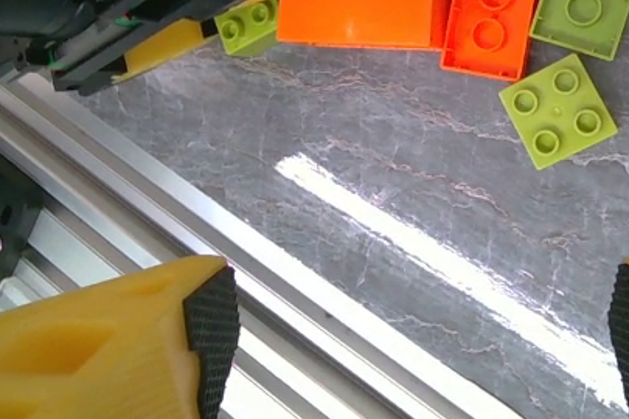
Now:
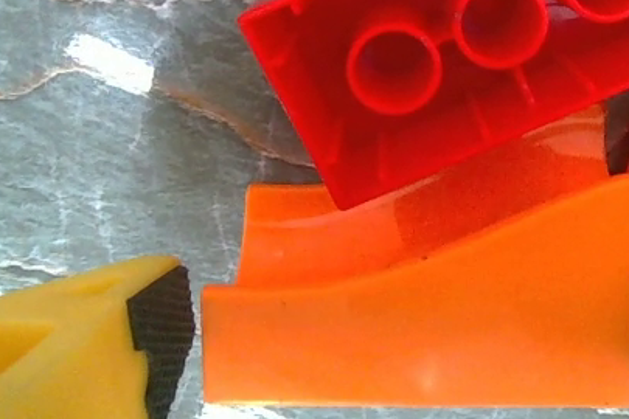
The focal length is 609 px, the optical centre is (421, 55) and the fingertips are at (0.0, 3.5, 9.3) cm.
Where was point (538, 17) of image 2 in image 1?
out of view
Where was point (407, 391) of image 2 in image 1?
[342, 36]
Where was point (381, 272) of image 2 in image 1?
out of view
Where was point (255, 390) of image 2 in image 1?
[295, 33]
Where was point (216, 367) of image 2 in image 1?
[284, 24]
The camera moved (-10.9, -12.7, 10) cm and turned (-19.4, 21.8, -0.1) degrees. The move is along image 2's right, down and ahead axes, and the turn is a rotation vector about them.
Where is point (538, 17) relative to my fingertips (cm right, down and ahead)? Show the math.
In image 1: out of view, so can't triangulate
Depth by eye ≈ 8.3 cm
Right of the camera = (x - centre x) · depth / focal length = (538 - 421) · 8.3 / 609 = 1.6 cm
Down from the camera = (y - centre y) · depth / focal length = (17 - 55) · 8.3 / 609 = -0.5 cm
From the fingertips = (right, down, depth) - fingertips = (1.6, -0.5, 8.3) - (0.0, 3.5, 9.3) = (1.6, -4.0, -1.0) cm
Between the fingers? no
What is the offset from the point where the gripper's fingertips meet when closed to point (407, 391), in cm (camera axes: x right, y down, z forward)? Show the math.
In image 1: (342, 36)
Lens distortion: small
With the camera's turn undone = (342, 36) rotated by (19.4, -21.8, 0.1) degrees = (61, -203)
Parallax in y = -203 - 391 = -594 px
Pixels from centre = -203 - 55 = -258 px
Depth = (focal length · move down - pixels from centre · move ahead) / parallax = (609 · (-12.7) - (-258) · 10) / (-594) = (-7734.3 - (-2580)) / (-594) = -5154.3 / (-594) = 8.7 cm
Right of the camera = (x - centre x) · depth / focal length = (407 - 421) · 8.7 / 609 = -0.2 cm
Down from the camera = (y - centre y) · depth / focal length = (391 - 55) · 8.7 / 609 = 4.8 cm
From the fingertips = (right, down, depth) - fingertips = (-0.2, 4.8, 8.7) - (0.0, 3.5, 9.3) = (-0.2, 1.3, -0.6) cm
Between the fingers? yes
